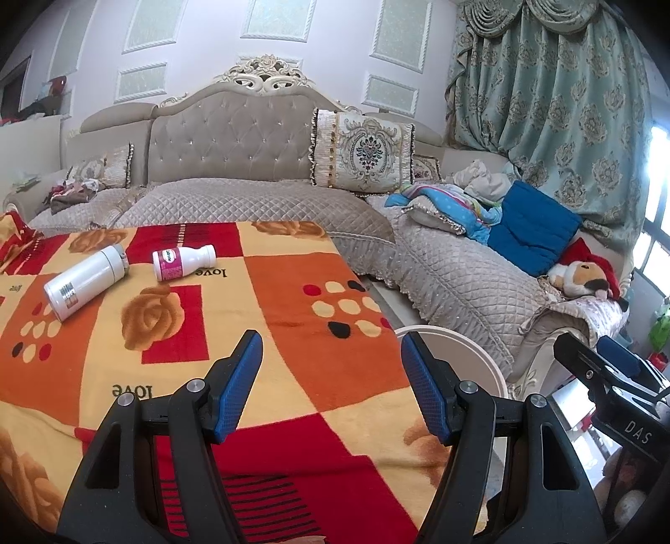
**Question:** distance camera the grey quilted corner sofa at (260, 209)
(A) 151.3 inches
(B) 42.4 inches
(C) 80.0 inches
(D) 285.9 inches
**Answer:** B

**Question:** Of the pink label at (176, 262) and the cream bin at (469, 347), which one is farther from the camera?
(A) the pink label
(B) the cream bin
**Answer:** B

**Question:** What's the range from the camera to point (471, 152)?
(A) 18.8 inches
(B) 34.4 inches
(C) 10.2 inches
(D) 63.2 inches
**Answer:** D

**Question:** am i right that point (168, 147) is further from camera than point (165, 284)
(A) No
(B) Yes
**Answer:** B

